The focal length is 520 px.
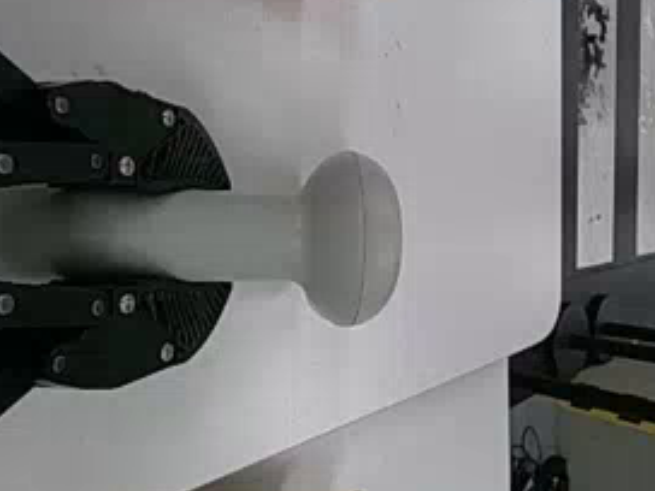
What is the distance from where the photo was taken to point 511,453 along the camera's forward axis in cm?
182.1

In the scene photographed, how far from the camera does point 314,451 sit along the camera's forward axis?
322 mm

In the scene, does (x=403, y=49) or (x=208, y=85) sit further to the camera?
(x=403, y=49)

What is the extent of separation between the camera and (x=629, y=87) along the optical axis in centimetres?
241.5

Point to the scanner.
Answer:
(350, 239)

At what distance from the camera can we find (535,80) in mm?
408

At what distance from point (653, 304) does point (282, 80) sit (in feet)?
10.518

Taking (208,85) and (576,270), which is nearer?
(208,85)

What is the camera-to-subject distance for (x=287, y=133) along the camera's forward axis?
259 millimetres

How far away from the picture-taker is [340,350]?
11.31 inches

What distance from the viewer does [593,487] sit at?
1950 millimetres

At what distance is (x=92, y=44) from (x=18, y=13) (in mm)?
23

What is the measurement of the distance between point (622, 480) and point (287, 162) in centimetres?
217.5

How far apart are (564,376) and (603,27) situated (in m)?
1.556

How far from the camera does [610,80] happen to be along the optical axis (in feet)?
7.392

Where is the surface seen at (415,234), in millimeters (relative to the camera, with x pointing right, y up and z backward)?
(55, 7, -322)

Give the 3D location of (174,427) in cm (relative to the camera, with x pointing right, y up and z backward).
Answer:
(-6.3, -7.6, -23.1)

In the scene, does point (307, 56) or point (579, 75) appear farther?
point (579, 75)
